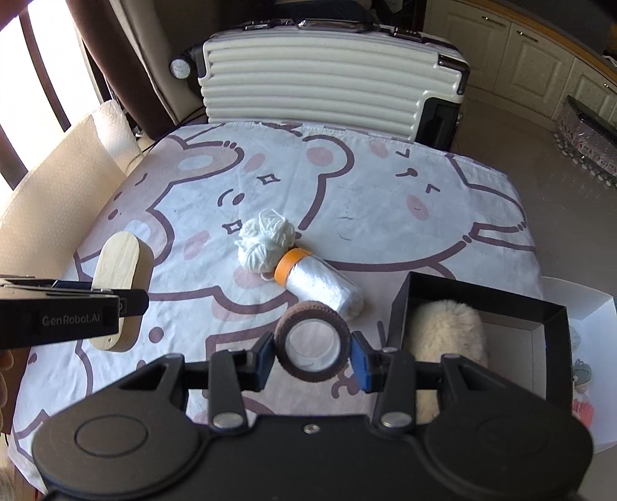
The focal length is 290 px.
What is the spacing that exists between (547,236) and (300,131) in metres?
0.681

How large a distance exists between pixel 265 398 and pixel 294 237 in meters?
0.175

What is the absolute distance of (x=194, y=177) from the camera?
1.403ft

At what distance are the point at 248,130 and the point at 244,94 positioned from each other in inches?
2.84

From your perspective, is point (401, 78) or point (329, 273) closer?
point (329, 273)

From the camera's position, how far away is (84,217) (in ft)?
1.305

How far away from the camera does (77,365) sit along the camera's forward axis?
0.859 feet

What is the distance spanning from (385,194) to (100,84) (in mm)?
639

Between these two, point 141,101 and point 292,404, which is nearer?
point 292,404

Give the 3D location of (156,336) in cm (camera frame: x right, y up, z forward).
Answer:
(-18.0, -7.8, 28.6)

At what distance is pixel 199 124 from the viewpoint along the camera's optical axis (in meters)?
0.532

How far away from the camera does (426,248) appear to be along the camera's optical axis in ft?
1.124

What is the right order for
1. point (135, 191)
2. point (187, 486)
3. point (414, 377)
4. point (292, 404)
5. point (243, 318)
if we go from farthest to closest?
point (135, 191), point (243, 318), point (292, 404), point (414, 377), point (187, 486)

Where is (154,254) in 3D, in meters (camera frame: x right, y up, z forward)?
(-0.216, 0.018, 0.346)

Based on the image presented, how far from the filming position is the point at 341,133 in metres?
0.459

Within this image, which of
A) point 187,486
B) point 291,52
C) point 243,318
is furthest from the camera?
point 291,52

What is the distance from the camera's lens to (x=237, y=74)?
416mm

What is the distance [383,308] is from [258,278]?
5.67 inches

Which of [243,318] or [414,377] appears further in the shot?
[243,318]

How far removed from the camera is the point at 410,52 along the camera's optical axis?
328mm

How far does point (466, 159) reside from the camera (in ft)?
1.420

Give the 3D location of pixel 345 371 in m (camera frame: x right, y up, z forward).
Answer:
(0.031, -0.101, 0.268)

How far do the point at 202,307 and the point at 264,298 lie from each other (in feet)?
0.238
